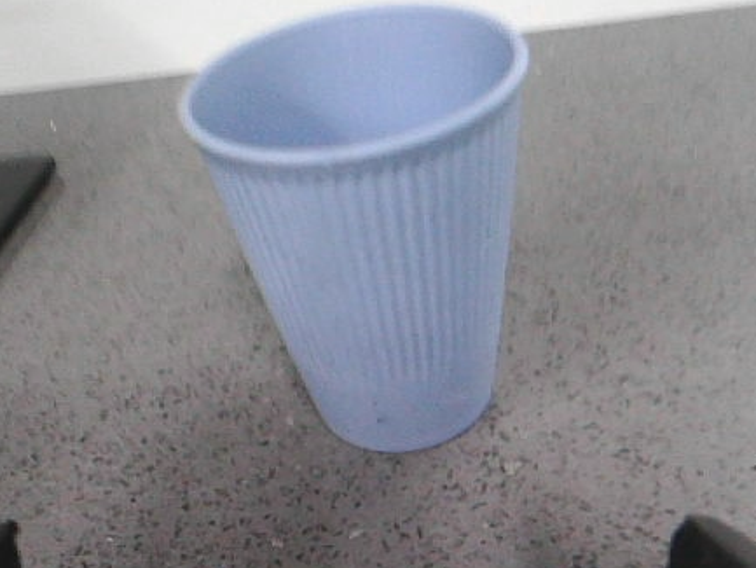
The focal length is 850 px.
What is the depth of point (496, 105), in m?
0.181
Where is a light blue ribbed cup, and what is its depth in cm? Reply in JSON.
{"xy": [367, 231], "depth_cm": 18.7}
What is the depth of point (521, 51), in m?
0.194
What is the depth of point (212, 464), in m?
0.262
